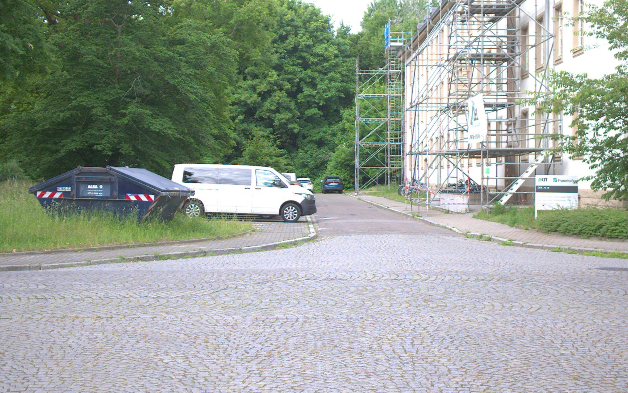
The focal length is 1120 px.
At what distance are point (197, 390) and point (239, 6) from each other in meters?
61.0

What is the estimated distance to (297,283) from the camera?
50.4 feet

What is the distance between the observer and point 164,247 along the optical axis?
23567 millimetres

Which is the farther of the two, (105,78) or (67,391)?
(105,78)

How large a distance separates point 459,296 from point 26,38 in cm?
2965

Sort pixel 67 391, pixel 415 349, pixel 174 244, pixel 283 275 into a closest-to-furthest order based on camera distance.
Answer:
pixel 67 391
pixel 415 349
pixel 283 275
pixel 174 244

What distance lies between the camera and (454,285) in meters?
15.2

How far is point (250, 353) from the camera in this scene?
31.3ft

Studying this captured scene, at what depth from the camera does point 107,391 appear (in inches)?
307

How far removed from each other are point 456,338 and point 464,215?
30.7 metres

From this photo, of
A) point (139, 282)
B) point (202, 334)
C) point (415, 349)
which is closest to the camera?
point (415, 349)

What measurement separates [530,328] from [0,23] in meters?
32.6

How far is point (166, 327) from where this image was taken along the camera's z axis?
1102 centimetres

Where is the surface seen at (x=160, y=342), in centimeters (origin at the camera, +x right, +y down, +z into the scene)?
(-136, 134, 1007)

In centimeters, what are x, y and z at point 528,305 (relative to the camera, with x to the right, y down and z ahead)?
(255, 132, 1319)

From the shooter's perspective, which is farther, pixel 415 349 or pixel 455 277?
pixel 455 277

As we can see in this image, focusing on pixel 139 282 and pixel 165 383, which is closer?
pixel 165 383

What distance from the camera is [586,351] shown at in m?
9.72

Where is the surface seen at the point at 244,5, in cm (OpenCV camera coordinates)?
(-410, -1126, 6778)

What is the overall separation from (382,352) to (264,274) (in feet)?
23.0

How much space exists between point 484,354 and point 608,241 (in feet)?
55.9

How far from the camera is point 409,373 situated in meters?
8.72

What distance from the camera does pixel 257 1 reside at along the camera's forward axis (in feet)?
229
